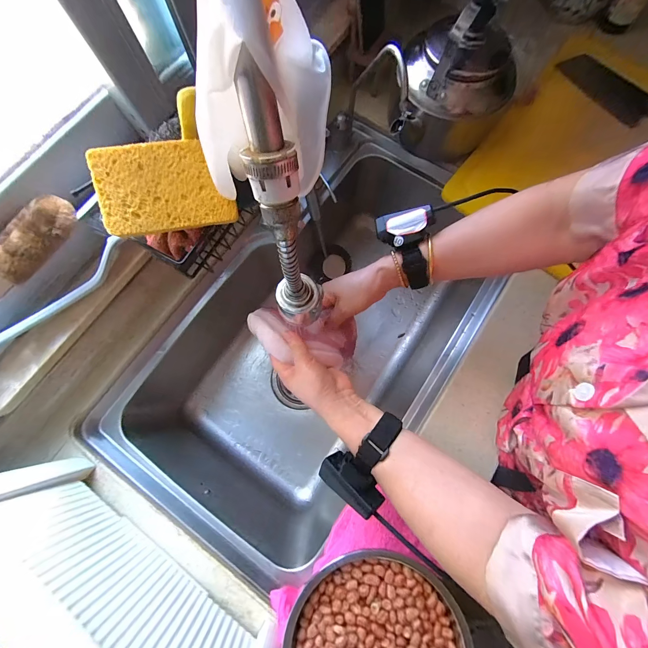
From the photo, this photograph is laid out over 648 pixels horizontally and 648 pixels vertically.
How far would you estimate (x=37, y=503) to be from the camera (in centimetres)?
30.7

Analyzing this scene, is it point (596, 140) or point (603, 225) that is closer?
point (603, 225)

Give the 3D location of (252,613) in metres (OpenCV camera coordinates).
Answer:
(-0.092, 0.375, 0.372)

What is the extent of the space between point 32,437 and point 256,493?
1.203 ft

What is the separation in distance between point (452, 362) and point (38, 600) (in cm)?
52.4

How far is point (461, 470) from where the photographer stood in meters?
0.271

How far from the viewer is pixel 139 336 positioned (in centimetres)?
46.4

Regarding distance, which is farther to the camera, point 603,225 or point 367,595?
point 367,595

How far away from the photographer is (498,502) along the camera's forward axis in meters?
0.248

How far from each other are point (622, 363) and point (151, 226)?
360 millimetres

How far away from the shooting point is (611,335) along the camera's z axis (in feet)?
0.641

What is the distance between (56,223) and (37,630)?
0.360m

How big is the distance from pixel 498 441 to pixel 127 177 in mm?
510

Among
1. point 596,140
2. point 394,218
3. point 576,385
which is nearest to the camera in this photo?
point 576,385

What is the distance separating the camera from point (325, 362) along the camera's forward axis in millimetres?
385

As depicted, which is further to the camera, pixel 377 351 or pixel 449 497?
pixel 377 351

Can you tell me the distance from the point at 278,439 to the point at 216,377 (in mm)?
199

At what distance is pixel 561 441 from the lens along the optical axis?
0.207 m

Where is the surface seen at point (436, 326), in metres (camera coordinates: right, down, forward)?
(0.248, 0.006, 0.636)

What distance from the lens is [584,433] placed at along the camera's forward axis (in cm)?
18.9

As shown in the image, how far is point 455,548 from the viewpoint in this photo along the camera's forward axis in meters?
0.234

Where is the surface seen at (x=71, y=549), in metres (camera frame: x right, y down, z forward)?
(-0.254, 0.227, 0.289)

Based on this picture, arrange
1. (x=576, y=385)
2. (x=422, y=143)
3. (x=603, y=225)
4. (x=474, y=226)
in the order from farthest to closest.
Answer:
(x=422, y=143) → (x=474, y=226) → (x=603, y=225) → (x=576, y=385)
